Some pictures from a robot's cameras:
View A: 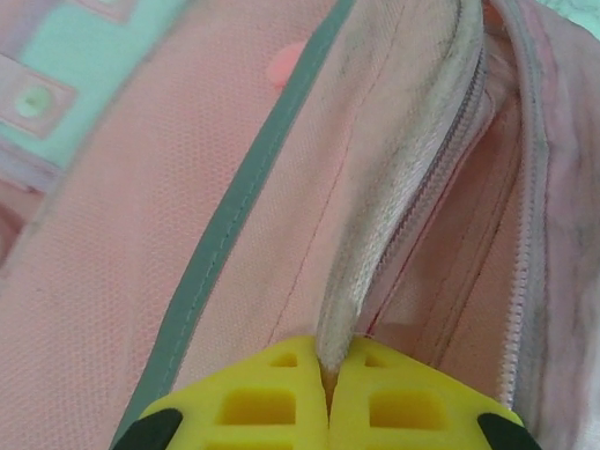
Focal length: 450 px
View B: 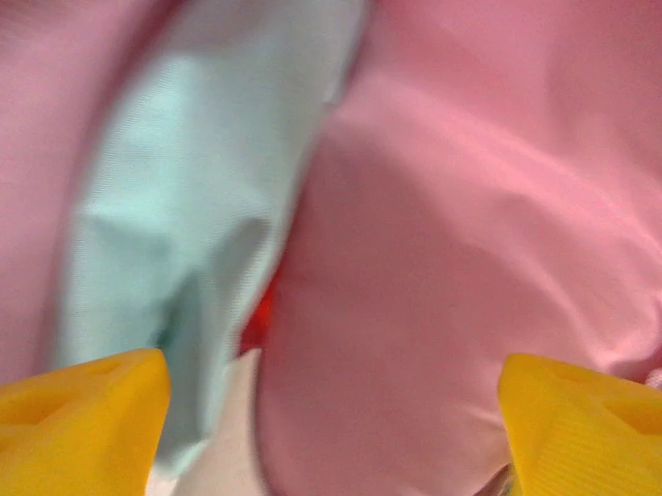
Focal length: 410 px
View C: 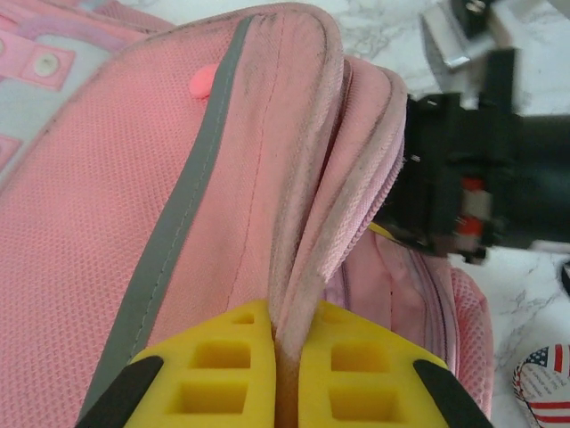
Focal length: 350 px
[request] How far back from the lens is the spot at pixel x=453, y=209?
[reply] 12.1cm
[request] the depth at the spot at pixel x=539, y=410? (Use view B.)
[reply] 7.7cm
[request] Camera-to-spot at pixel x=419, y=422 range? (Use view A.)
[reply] 7.0cm
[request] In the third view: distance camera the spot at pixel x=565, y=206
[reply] 12.2cm
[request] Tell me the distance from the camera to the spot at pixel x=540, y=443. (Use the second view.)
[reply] 7.7cm
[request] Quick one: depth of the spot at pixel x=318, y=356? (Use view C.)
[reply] 6.6cm
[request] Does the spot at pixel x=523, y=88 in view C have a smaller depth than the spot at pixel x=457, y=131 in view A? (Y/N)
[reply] N
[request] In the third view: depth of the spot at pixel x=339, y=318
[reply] 8.0cm
